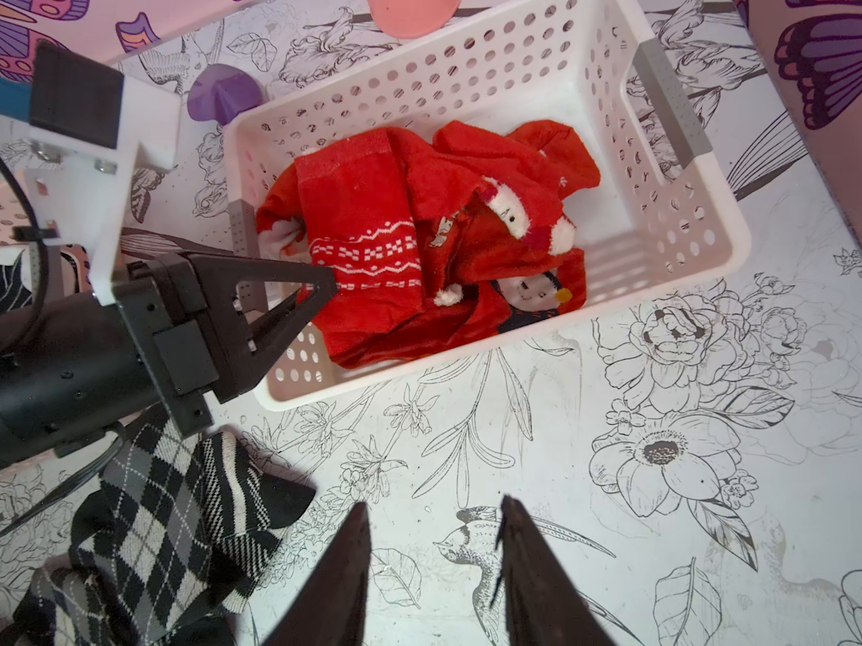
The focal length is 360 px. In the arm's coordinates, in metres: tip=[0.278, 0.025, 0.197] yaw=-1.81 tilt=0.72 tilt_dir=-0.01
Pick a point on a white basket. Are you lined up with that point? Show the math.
White basket: pixel (539, 59)
Where the gripper would land if lowered vertically: (485, 450)
Gap right in the image ≈ 0.054 m
Gap up in the image ≈ 0.283 m
Image right, in the arm's axes = (cos(yaw), sin(yaw)) = (cos(-1.81), sin(-1.81)) = (-0.237, -0.972)
Image up, in the arm's axes = (-sin(yaw), cos(yaw)) = (0.972, -0.237)
Move = gap right * image right + gap up * image up = 0.054 * (-0.237, -0.972) + 0.283 * (0.972, -0.237) = (0.262, -0.120) m
Target = tip + move = (0.278, 0.025) + (0.262, -0.120) = (0.540, -0.095) m
Distance to move = sqrt(0.262^2 + (-0.120)^2) = 0.288 m
Lined up (within 0.02 m)? 0.288 >= 0.02, so no
